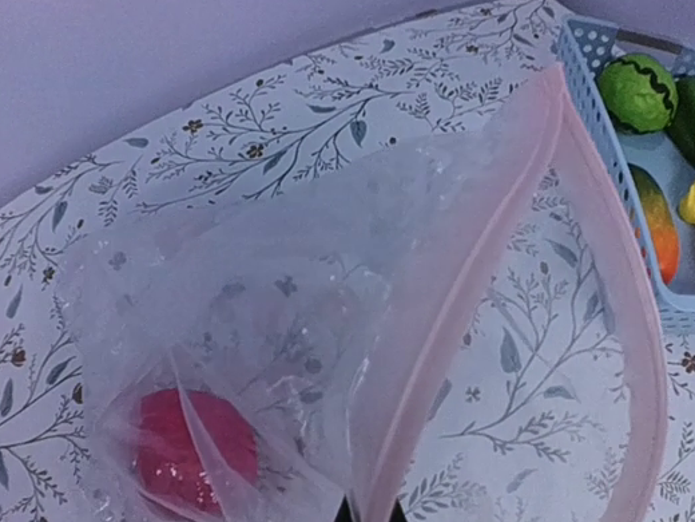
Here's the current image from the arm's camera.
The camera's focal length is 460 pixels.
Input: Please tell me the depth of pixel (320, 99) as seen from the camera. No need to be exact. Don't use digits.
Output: Forty-one centimetres
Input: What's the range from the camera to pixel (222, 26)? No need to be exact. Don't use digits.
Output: Thirty-nine centimetres
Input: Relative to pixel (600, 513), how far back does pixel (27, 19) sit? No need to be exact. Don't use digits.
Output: Four centimetres
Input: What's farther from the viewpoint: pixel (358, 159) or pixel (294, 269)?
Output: Pixel (358, 159)
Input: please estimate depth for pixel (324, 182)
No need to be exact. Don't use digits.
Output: Thirty-six centimetres
